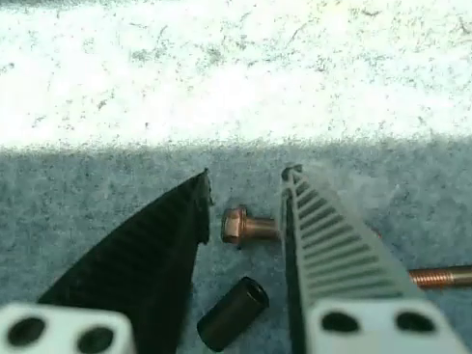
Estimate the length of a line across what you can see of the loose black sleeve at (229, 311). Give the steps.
Physical span: about 1.7 cm
Edges: (219, 301), (246, 328)
Span in the image = sqrt((246 - 219)^2 + (328 - 301)^2) = 38 px
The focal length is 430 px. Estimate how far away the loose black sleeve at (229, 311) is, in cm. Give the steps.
Distance from the camera = focal length * physical span / span in the image = 430 * 1.7 / 38 = 19.2 cm
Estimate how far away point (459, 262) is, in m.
0.211
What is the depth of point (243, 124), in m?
0.203
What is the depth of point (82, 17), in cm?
19.7
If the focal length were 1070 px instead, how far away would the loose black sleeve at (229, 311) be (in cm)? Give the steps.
Distance from the camera = focal length * physical span / span in the image = 1070 * 1.7 / 38 = 47.9 cm
